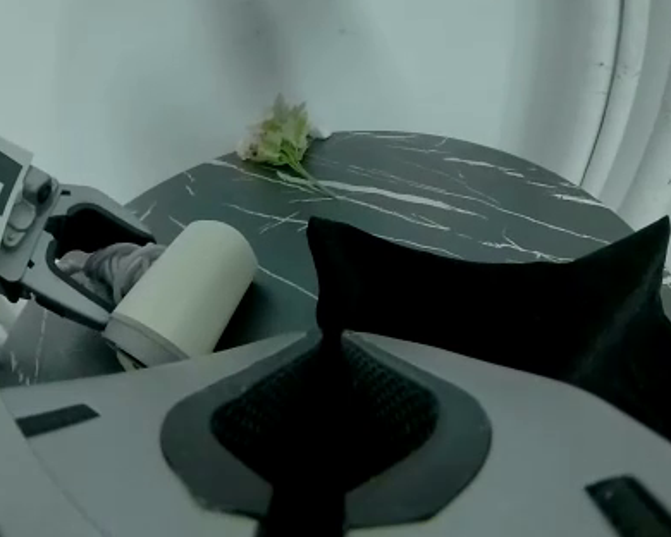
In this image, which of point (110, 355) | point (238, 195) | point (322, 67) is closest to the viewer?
point (110, 355)

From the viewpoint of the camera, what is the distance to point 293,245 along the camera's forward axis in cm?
27.6

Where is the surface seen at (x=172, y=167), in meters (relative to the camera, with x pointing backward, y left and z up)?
(-0.467, 0.347, 0.199)

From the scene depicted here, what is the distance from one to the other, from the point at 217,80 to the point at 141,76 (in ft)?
0.49

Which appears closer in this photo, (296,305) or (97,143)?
(296,305)

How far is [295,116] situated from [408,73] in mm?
289

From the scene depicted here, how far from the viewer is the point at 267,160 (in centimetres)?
42.7

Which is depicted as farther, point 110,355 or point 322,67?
point 322,67

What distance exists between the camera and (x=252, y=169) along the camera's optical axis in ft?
1.39

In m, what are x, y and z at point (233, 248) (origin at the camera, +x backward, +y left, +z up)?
(-0.200, 0.082, 0.014)

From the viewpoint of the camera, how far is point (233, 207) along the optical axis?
0.34 meters

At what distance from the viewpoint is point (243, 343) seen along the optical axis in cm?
20.3

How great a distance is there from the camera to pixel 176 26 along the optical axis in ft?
0.96

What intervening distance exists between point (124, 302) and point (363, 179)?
31.7 centimetres

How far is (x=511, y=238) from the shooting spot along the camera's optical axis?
0.801ft

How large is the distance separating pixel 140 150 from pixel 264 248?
1.342ft

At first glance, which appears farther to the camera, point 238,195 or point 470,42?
point 470,42

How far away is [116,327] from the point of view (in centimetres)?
13.7

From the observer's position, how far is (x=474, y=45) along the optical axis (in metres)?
0.44

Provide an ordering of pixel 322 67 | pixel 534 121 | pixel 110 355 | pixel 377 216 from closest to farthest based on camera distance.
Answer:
pixel 110 355
pixel 377 216
pixel 322 67
pixel 534 121

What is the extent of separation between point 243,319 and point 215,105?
43.7 cm

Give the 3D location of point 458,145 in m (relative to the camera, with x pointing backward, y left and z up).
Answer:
(-0.413, -0.230, 0.218)

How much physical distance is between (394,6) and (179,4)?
0.43m
